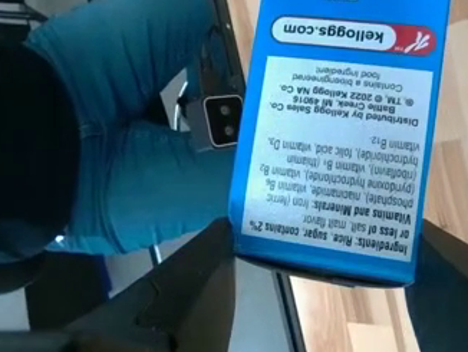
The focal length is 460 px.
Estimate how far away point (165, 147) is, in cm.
82.7
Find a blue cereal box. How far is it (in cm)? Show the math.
Pixel: (333, 148)
Edge pixels: (251, 69), (437, 95)
Apparent size = √((437 - 251)² + (95 - 69)²) = 188 px
Actual size ≈ 4.1 cm
Distance from the camera = focal length · actual size / apparent size = 460 · 4.1 / 188 = 10.0 cm
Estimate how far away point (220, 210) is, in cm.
85.5
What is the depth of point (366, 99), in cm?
9.9
